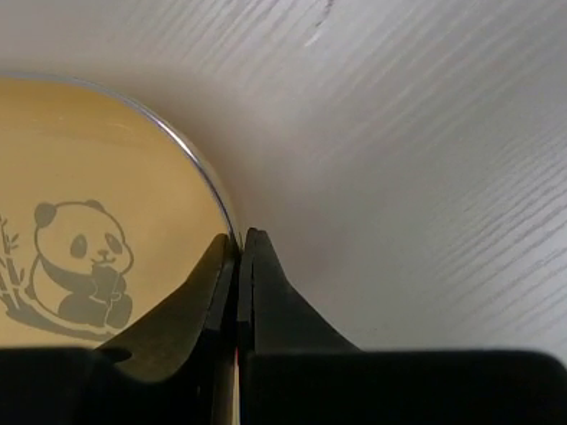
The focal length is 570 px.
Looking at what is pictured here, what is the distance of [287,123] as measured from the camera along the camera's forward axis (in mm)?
163

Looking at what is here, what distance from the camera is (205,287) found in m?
0.103

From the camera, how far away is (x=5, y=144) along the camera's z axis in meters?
0.170

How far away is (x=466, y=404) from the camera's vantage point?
0.107 ft

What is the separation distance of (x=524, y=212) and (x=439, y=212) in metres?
0.023

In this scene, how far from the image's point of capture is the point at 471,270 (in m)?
0.170

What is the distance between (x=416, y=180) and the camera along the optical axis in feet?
0.537

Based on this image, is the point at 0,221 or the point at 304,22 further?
the point at 0,221

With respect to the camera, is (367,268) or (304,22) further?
(367,268)

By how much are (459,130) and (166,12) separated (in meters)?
0.089

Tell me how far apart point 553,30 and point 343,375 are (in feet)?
0.470

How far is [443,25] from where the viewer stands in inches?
5.89

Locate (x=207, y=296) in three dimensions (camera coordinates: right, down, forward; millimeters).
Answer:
(-13, 14, 99)

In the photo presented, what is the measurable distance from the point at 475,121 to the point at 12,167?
13.8 cm

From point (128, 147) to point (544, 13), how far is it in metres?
0.120

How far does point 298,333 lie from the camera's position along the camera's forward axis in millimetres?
83

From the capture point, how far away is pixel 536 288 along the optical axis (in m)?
0.169

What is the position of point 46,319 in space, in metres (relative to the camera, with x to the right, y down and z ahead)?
(-0.078, 0.035, 0.187)

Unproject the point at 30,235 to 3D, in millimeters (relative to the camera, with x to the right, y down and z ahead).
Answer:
(-80, 7, 179)

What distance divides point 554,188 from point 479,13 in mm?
52
